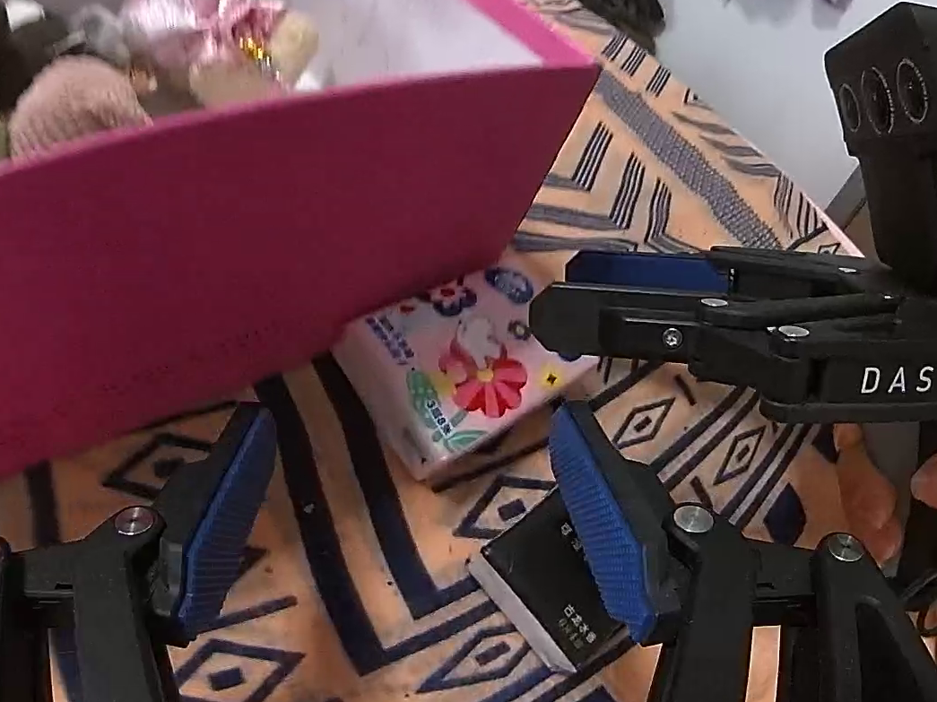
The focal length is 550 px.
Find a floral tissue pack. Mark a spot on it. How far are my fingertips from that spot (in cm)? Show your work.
Where the fingertips would meet: at (413, 415), depth ≈ 13.1 cm
Floral tissue pack: at (444, 368), depth ≈ 16.3 cm
Forward = object depth − fingertip depth = 16.3 − 13.1 = 3.2 cm
Right of the fingertips ≈ 0.9 cm
Down from the fingertips ≈ -0.6 cm
Total distance = √(forward² + right² + down²) = √(3.2² + 0.9² + (-0.6)²) = 3.4 cm
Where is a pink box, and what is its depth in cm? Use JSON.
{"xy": [30, 312], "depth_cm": 9.2}
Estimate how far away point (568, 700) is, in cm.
12.5
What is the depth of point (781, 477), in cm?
19.6
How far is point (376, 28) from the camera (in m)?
0.23
